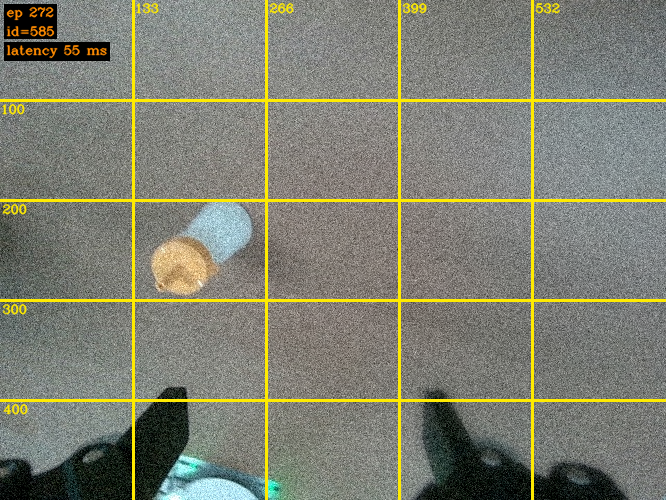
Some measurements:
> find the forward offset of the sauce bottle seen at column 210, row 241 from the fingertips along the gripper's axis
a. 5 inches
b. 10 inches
b
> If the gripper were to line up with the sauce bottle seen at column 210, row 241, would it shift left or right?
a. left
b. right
a
